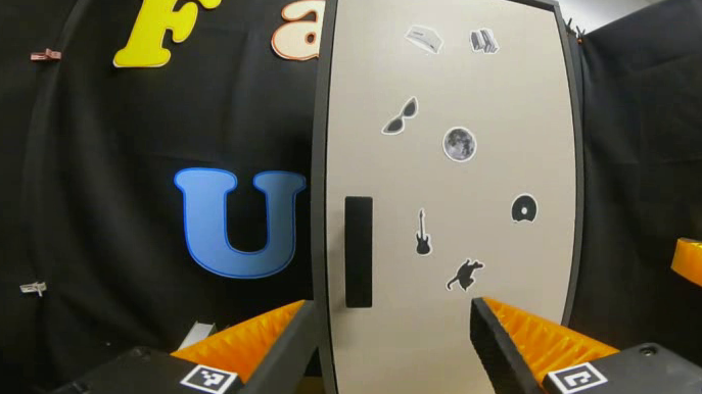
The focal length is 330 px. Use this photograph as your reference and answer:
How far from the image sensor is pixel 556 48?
377 mm

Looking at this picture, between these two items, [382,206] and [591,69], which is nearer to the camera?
[382,206]

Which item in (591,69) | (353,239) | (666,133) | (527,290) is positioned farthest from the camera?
(591,69)

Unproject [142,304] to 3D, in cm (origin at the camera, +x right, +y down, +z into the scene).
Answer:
(-56.3, 34.7, 70.8)

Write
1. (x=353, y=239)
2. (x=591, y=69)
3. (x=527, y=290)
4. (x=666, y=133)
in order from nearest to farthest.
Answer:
(x=353, y=239)
(x=527, y=290)
(x=666, y=133)
(x=591, y=69)

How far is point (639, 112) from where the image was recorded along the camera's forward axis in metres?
0.717

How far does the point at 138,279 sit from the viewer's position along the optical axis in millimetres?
704

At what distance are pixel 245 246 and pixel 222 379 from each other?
0.736 m

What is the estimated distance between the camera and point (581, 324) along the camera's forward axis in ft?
2.899

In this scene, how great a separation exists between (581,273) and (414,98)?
0.972 metres

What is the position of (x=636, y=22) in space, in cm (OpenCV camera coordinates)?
(94.7, -62.9, 62.3)

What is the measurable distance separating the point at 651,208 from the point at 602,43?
0.711 meters

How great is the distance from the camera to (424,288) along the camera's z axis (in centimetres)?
38.9

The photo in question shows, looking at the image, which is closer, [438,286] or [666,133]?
[438,286]

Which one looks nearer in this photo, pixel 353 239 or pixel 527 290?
pixel 353 239

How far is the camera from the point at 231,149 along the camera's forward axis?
76.0cm

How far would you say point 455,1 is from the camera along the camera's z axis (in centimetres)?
36.7

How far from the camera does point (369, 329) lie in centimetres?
38.8

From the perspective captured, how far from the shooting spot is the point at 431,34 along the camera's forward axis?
36.9cm

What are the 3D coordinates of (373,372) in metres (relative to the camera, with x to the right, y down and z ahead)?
(0.022, 0.279, 0.397)

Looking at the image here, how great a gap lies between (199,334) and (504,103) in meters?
0.684

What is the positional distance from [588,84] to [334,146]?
1.148m

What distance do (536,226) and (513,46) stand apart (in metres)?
0.293
